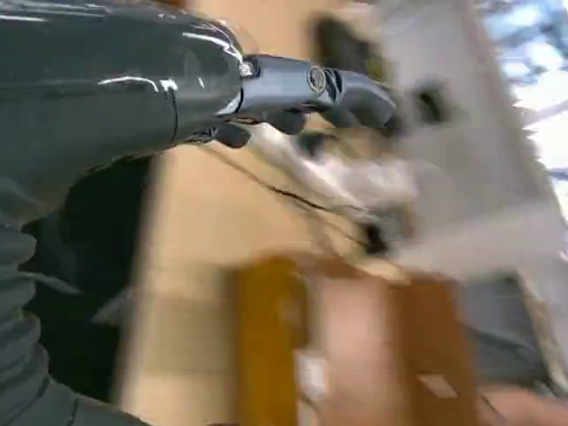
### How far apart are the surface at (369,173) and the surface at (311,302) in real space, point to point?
That's roughly 0.267m.

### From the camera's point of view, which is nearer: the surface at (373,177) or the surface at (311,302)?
The surface at (311,302) is in front.

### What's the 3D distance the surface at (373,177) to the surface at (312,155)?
About 0.106m, straight-line.

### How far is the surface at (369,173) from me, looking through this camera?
Its depth is about 0.539m.

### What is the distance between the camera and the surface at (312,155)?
About 0.484m from the camera.

